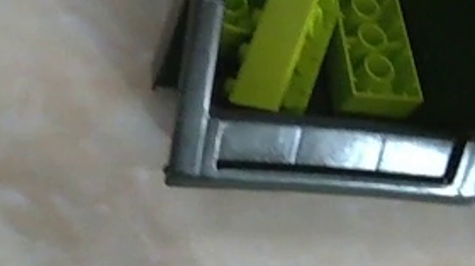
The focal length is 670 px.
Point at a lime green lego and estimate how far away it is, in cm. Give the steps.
Location: (370, 60)
Edges: (331, 44), (409, 44)
Size in the image = 409 - 331 = 78 px
Actual size ≈ 3.4 cm
Depth = focal length × actual size / size in the image = 670 × 3.4 / 78 = 29.2 cm
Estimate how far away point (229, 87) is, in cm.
25.6
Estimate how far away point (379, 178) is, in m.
0.242
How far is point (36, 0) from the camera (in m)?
0.282
